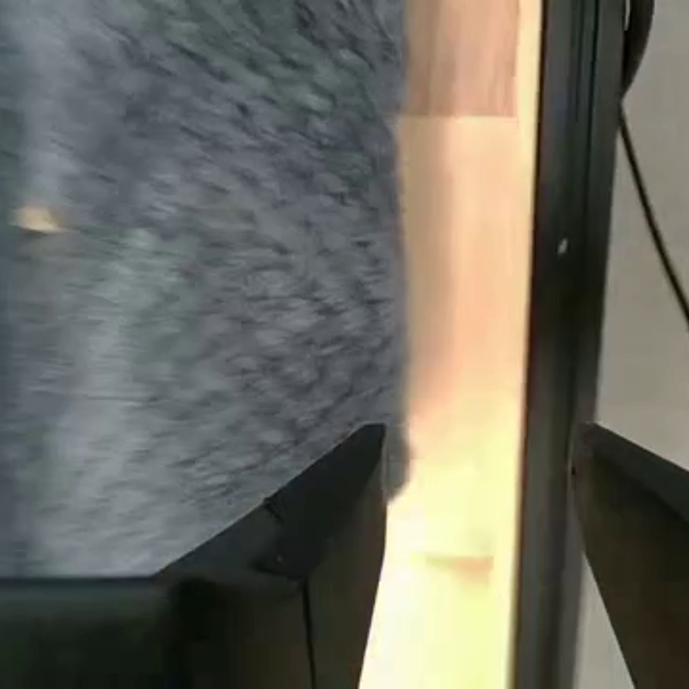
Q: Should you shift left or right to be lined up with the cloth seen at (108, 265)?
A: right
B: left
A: B
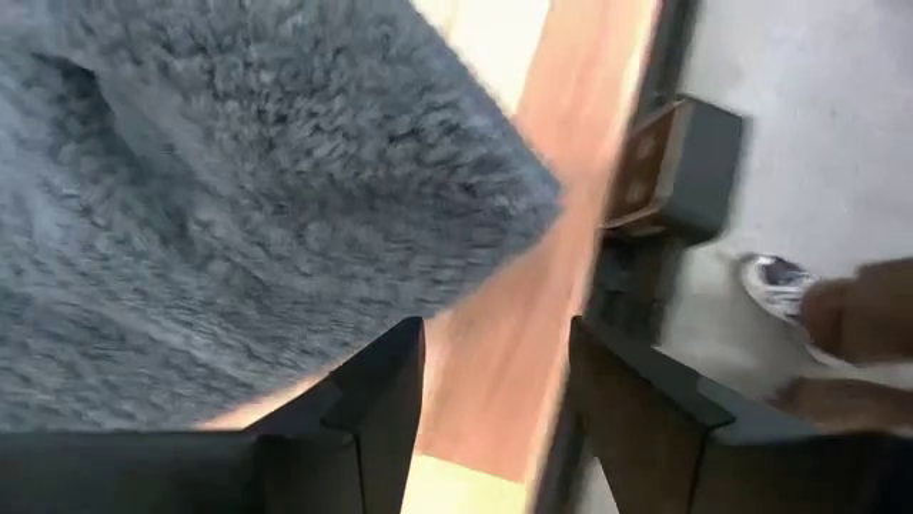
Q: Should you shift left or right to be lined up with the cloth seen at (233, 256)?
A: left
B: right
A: A
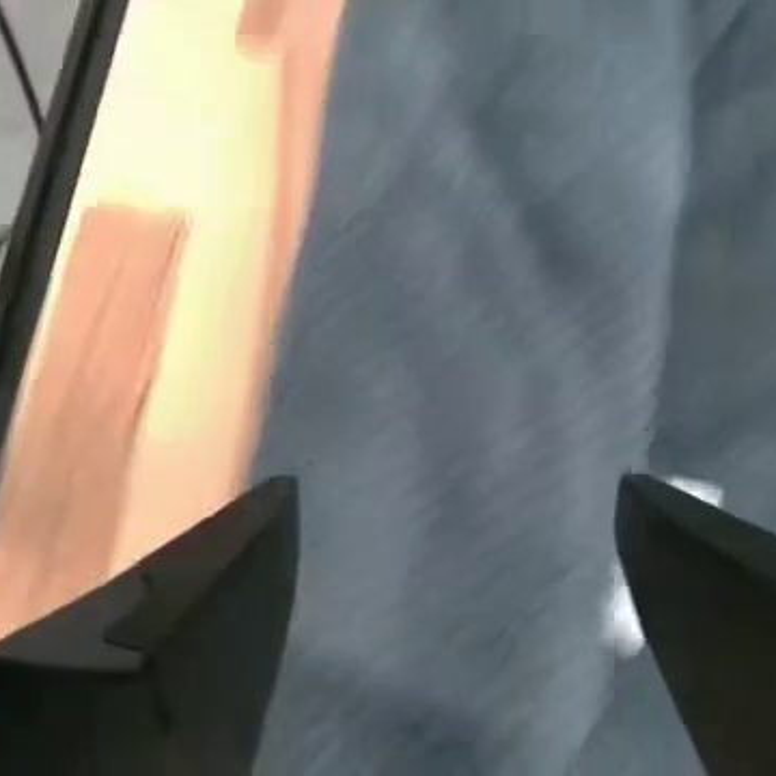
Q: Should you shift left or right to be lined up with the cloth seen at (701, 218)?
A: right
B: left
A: A
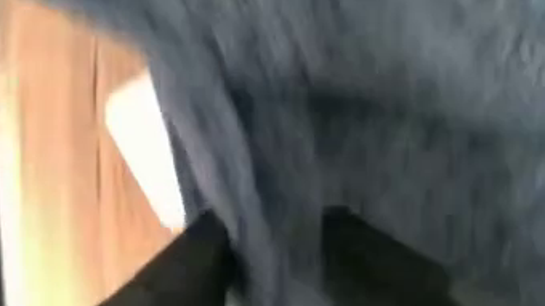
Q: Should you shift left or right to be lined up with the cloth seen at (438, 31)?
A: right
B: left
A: A
